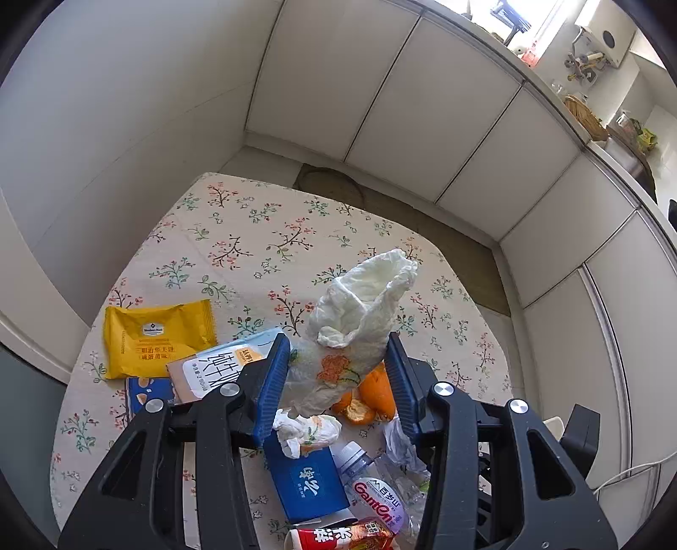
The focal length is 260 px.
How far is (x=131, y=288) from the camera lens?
0.23m

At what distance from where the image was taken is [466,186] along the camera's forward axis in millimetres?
892

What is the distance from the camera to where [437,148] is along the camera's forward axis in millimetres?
795

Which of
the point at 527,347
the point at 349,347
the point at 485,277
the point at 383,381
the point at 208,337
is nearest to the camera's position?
the point at 349,347

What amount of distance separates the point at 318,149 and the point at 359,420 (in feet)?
2.91

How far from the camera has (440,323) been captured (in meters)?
0.37

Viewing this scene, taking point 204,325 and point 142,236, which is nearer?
point 204,325

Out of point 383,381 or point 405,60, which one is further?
point 405,60

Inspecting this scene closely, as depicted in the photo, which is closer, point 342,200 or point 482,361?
point 482,361

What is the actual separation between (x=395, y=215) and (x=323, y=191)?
0.959 feet

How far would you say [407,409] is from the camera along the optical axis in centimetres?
7.6

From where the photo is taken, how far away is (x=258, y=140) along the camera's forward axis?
2.891 ft

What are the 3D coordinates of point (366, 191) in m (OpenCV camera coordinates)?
(0.109, -0.335, 0.985)

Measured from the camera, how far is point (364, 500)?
0.14m

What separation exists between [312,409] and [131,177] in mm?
490

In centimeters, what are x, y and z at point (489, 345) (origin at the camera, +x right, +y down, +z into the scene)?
(26.3, 11.9, 38.9)

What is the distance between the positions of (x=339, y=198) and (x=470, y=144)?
20.72 inches

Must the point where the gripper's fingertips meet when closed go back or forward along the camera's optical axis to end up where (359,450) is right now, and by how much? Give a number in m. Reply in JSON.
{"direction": "forward", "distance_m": 0.074}

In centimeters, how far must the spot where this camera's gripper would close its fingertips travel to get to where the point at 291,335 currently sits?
16.2

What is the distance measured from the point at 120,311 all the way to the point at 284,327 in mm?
185

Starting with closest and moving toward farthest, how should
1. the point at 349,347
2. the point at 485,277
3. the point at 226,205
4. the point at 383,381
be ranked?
the point at 349,347, the point at 383,381, the point at 226,205, the point at 485,277

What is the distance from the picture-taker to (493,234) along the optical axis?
3.445ft

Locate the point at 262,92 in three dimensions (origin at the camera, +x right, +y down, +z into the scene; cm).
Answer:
(-26.1, -63.0, 70.1)

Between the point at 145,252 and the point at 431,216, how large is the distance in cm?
105.6

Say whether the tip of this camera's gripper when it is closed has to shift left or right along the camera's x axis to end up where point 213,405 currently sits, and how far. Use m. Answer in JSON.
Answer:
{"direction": "left", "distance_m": 0.038}

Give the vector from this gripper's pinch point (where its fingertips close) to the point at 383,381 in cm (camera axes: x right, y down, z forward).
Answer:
(4.8, 7.7, 13.1)

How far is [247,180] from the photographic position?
389 mm
